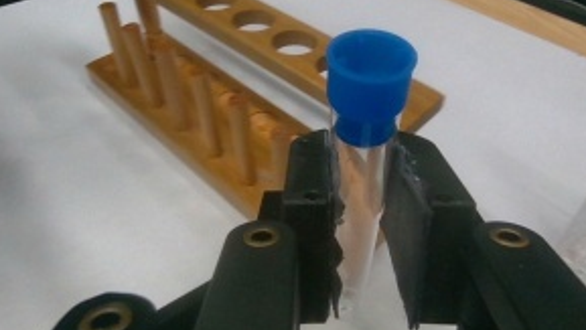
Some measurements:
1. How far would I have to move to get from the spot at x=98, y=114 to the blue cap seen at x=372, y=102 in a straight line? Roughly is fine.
286 mm.
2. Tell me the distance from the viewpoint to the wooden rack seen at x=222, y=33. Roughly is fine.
224 mm.
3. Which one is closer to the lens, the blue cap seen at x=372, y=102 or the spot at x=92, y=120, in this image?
The blue cap seen at x=372, y=102.
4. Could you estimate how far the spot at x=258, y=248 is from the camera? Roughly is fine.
69 mm.
